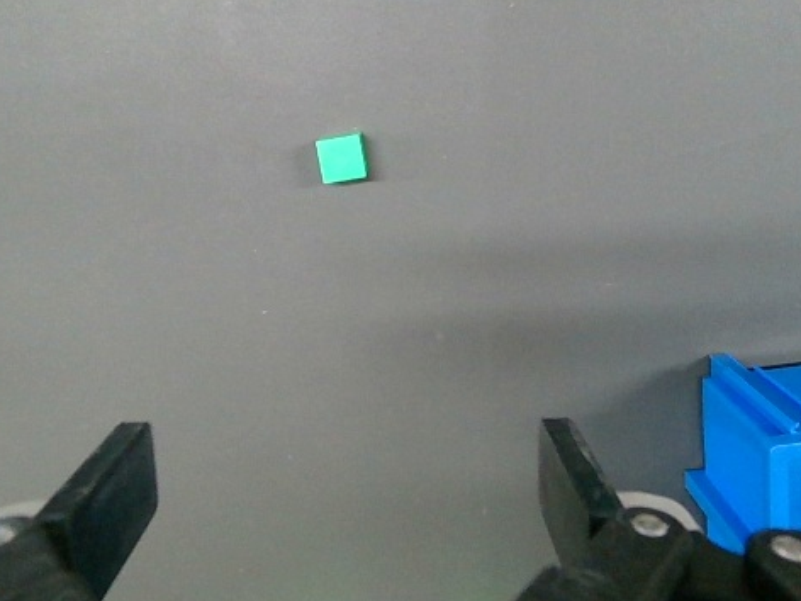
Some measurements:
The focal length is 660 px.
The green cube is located forty centimetres from the end effector's fingertips.
